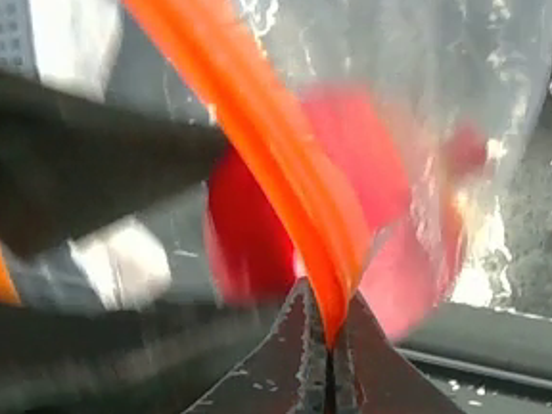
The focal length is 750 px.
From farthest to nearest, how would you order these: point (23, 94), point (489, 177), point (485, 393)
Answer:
point (485, 393) → point (489, 177) → point (23, 94)

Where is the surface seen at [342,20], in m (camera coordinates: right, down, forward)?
(0.032, -0.090, 0.361)

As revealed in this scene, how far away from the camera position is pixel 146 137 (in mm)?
202

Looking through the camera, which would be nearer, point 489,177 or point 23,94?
point 23,94

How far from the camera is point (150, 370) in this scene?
15.0 cm

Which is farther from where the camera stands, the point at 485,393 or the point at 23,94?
the point at 485,393

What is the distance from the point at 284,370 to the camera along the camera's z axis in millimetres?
98

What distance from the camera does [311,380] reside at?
3.79 inches

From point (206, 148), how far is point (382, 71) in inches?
6.51

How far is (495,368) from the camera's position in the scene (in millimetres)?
369

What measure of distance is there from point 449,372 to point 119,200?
0.227 meters

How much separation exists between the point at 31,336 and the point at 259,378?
0.055 m

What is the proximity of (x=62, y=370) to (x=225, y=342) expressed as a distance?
0.042 metres

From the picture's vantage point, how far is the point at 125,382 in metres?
0.146

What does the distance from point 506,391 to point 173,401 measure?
0.250 metres

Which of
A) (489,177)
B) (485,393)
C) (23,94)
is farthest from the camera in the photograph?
(485,393)

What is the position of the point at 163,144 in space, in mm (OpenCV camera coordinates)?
(-30, -17, 206)

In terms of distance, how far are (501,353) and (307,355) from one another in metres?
0.285

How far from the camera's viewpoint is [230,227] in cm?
21.2

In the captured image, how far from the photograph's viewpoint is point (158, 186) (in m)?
0.218

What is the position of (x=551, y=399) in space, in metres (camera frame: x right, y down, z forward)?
(0.133, 0.093, 0.352)

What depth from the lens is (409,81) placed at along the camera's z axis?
1.144ft
